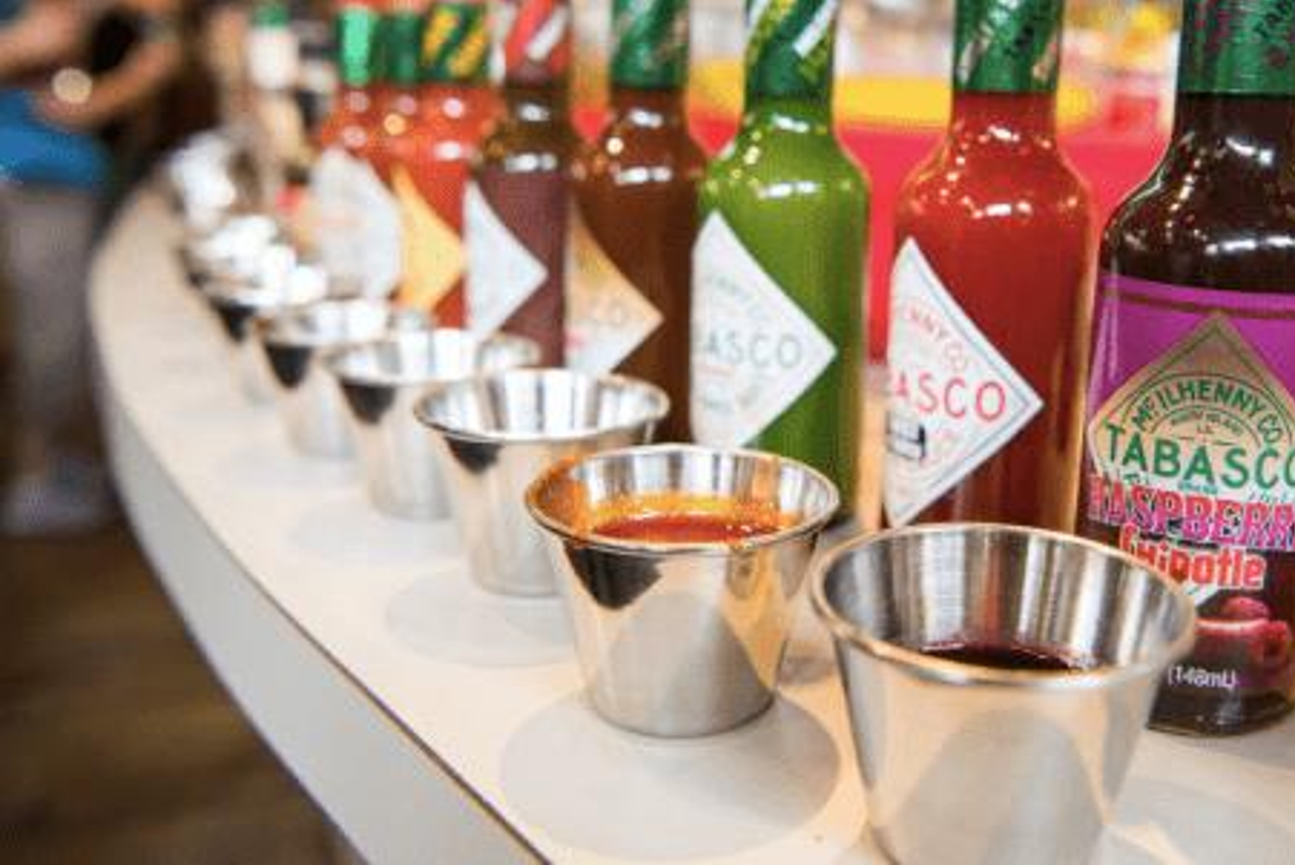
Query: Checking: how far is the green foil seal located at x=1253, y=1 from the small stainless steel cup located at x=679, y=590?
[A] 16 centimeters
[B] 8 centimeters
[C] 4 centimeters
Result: [A]
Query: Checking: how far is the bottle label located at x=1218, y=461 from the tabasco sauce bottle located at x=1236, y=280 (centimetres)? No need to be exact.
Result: 4 centimeters
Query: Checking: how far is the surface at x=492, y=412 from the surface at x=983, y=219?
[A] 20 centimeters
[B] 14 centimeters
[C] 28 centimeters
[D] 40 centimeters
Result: [B]
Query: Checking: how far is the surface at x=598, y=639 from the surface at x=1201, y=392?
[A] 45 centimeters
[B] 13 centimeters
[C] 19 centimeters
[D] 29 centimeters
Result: [B]
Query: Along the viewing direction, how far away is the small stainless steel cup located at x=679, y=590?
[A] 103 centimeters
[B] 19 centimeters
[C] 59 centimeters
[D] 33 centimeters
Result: [D]
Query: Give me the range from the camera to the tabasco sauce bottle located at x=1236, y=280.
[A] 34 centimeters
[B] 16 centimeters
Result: [A]
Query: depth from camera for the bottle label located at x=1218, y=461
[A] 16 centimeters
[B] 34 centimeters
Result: [B]
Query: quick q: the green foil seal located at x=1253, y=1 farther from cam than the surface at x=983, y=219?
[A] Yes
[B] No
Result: [B]
